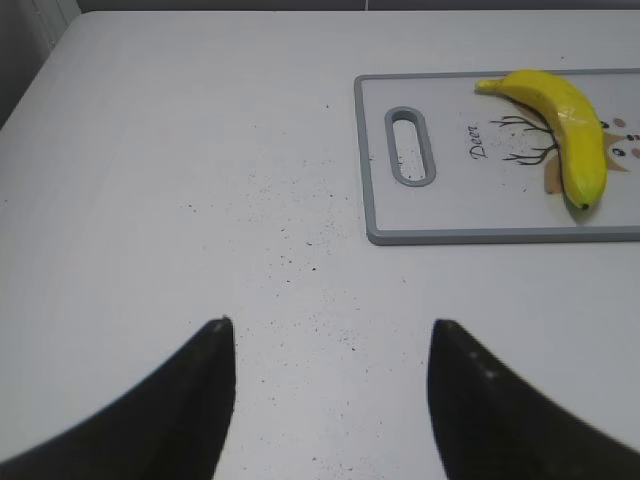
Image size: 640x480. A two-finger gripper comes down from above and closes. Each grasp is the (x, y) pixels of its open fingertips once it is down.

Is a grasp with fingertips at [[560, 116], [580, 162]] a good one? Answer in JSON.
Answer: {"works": false, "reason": "too_narrow"}

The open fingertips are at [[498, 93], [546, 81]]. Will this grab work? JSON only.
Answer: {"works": false, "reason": "off_balance"}

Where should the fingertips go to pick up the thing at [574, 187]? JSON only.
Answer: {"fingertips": [[535, 132], [606, 144]]}

